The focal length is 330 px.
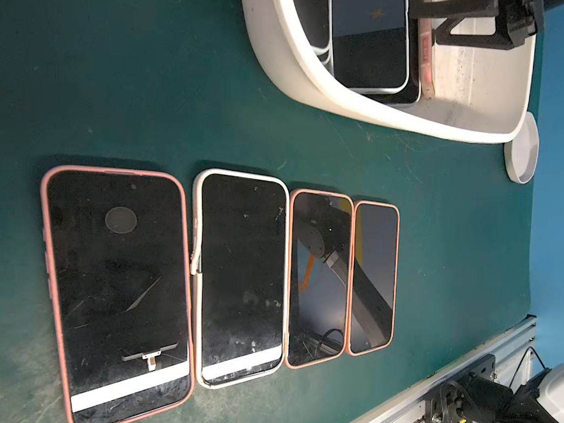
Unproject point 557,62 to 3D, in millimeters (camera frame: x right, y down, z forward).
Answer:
(497, -251, 570)

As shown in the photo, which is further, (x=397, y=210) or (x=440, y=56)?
(x=440, y=56)

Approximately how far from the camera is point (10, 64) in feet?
0.649

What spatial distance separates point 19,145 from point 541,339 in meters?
0.834

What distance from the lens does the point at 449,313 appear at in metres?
0.434

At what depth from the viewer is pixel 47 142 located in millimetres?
204

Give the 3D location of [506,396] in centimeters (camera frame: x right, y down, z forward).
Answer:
(31.2, 24.0, 39.9)

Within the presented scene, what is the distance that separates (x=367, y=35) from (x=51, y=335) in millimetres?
305

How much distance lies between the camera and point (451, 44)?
13.63 inches

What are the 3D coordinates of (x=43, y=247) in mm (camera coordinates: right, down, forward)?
(-131, 20, 201)

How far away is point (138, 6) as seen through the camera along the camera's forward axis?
23.0 centimetres

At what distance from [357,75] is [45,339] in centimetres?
28.1

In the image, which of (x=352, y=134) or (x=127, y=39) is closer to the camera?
(x=127, y=39)

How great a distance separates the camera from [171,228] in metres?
0.232

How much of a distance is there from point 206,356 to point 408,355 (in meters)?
0.267

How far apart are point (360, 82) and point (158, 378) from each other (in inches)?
10.51

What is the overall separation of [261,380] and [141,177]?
0.580ft

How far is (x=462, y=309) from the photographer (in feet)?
1.493

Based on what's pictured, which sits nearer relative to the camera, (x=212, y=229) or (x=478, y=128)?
(x=212, y=229)

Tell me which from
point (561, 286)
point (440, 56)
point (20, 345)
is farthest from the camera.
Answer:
point (561, 286)

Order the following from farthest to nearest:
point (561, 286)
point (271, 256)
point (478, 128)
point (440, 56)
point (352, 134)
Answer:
point (561, 286) > point (440, 56) > point (478, 128) > point (352, 134) > point (271, 256)

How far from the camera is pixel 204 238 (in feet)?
0.800

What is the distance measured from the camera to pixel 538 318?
603 millimetres
